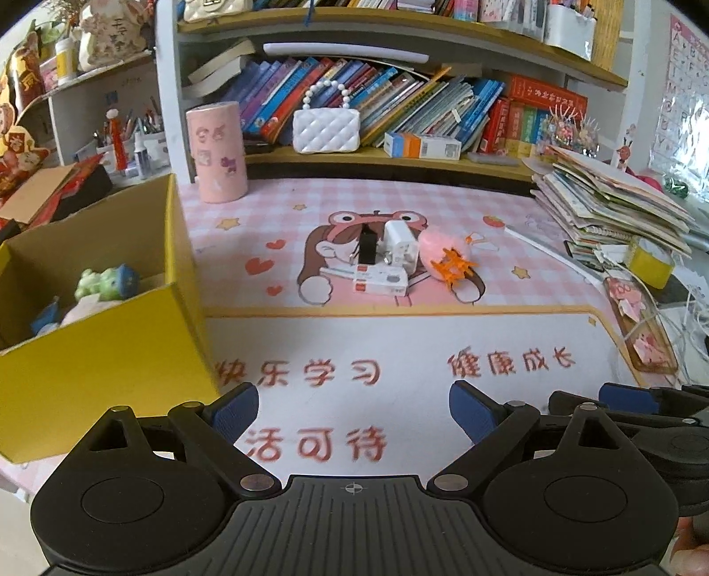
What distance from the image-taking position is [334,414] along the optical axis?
24.4 cm

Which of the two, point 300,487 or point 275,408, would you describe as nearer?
point 300,487

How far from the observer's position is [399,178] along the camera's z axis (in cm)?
63.4

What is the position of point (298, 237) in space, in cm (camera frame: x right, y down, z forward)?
(-7.9, -9.2, 43.4)

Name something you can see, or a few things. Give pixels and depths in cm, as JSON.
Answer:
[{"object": "desk", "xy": [443, 328], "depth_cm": 31.7}]

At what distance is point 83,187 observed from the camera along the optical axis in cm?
50.6

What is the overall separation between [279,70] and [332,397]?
629 millimetres

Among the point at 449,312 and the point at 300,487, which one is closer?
the point at 300,487

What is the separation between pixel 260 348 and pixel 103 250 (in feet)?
0.768

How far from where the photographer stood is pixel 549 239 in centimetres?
48.0

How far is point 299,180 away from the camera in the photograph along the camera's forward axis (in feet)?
1.934

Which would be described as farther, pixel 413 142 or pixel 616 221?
pixel 413 142

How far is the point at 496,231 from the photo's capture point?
47.9 cm

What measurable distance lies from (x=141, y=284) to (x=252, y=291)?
0.151m

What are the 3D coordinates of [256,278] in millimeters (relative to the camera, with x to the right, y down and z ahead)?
(-113, -31, 362)

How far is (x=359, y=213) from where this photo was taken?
1.617 feet

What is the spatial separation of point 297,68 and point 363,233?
44.6 cm

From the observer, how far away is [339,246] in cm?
41.8
